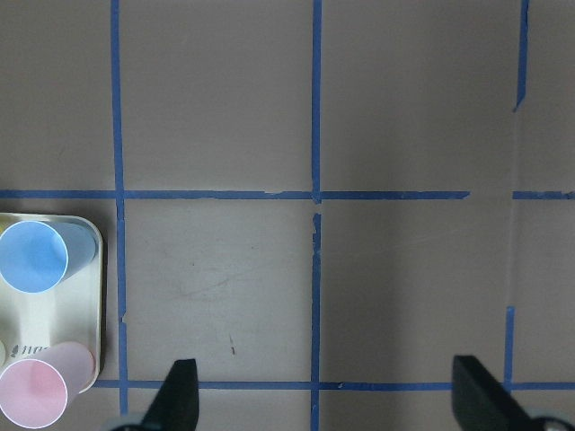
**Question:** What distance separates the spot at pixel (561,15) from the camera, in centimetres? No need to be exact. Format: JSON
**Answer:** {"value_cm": 49}

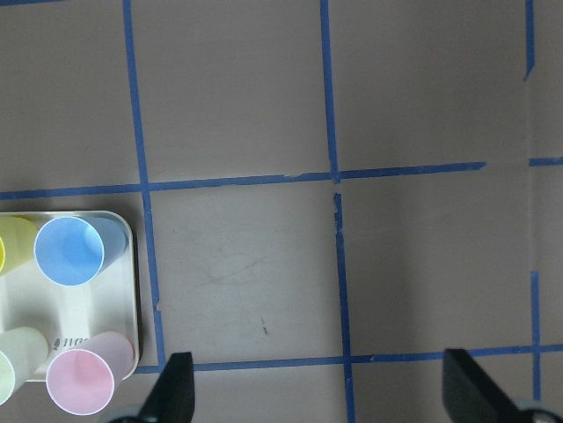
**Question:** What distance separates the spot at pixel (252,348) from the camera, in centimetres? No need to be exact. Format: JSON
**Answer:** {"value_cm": 53}

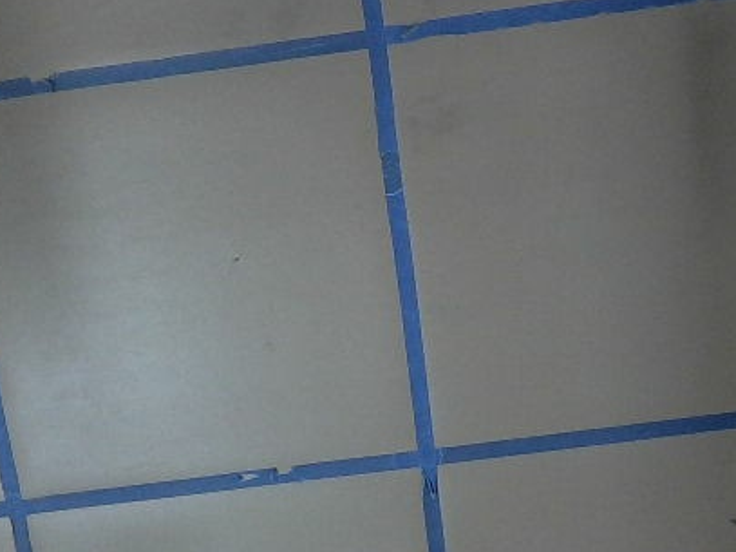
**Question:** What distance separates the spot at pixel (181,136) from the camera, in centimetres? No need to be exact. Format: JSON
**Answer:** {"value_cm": 47}

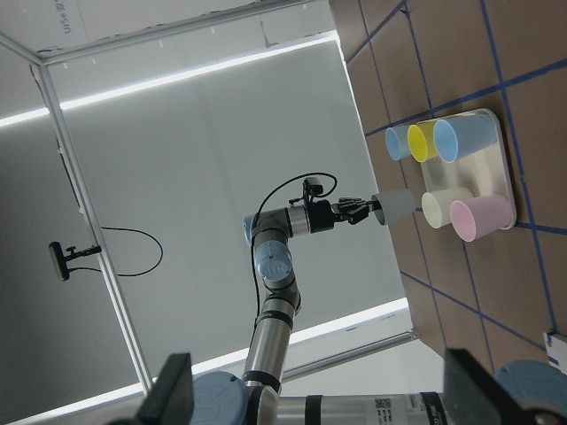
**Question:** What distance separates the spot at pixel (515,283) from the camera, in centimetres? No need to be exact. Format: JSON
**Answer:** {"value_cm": 78}

